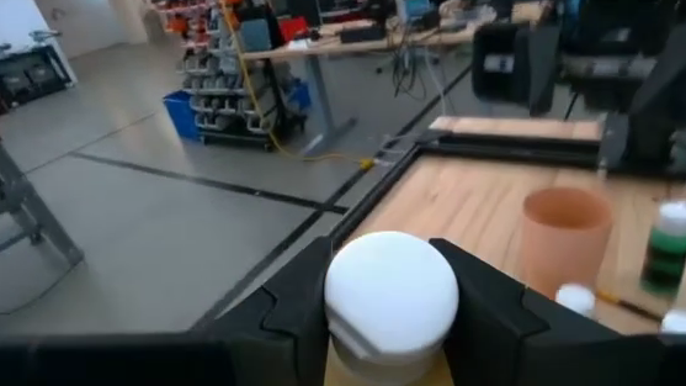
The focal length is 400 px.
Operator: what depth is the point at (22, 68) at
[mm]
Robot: ~5897 millimetres
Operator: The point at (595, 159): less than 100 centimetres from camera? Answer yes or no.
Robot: yes
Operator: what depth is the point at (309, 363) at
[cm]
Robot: ~7.3 centimetres
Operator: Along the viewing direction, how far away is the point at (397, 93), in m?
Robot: ~3.738 metres
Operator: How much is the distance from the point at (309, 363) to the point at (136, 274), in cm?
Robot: ~240.2 centimetres
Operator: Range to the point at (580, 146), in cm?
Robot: ~66.9 centimetres
